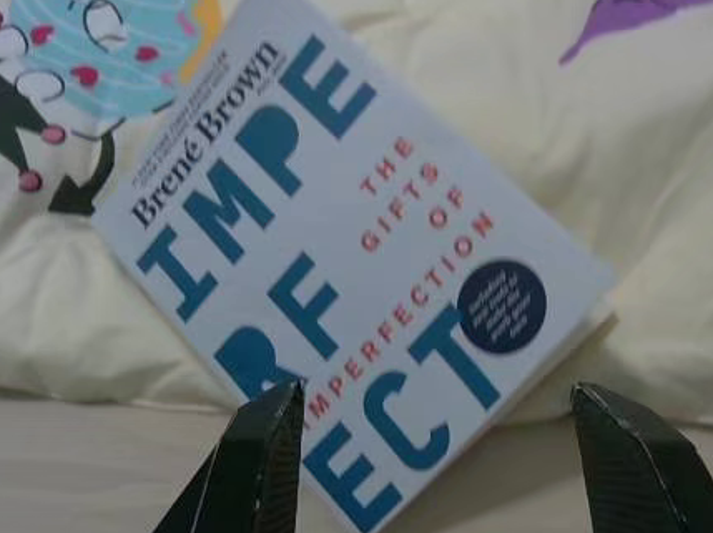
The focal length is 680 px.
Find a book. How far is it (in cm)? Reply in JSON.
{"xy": [319, 234], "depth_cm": 27.0}
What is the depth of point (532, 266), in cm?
23.5
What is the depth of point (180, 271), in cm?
29.4
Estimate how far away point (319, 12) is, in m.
0.273
